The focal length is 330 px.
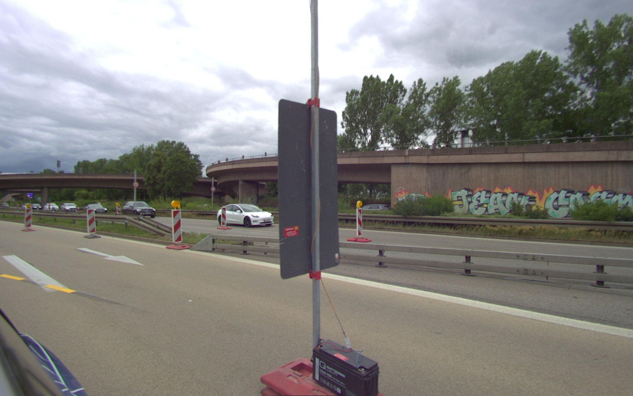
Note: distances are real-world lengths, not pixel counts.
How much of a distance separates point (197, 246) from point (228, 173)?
51.0 meters

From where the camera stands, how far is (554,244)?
11552mm

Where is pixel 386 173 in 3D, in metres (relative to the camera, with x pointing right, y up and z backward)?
(7.73, 2.38, -33.93)

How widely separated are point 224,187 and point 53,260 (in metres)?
66.6

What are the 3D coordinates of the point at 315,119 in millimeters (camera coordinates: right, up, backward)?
(25, 529, -2315)

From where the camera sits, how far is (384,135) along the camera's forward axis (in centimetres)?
4778

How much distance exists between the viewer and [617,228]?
11.6 metres

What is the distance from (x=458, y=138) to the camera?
45.4 metres

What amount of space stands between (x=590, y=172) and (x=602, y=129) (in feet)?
58.1

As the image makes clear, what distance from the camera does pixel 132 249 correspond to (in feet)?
35.3

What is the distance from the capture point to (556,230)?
1258 centimetres

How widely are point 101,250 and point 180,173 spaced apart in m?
65.3

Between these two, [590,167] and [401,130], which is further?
[401,130]

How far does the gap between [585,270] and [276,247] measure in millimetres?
8138

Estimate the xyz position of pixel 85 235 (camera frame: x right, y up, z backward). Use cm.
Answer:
(-1096, -183, -1597)

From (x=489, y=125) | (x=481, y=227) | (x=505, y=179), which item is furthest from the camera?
(x=489, y=125)

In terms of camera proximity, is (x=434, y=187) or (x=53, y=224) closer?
(x=53, y=224)

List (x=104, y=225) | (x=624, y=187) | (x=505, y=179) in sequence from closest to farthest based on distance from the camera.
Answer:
1. (x=104, y=225)
2. (x=624, y=187)
3. (x=505, y=179)

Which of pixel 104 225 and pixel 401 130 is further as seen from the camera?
pixel 401 130

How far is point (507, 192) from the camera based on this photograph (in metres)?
24.6

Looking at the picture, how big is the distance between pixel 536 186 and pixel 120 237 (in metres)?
26.2

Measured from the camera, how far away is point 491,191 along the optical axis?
25.3 meters

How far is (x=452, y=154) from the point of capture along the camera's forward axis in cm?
2706
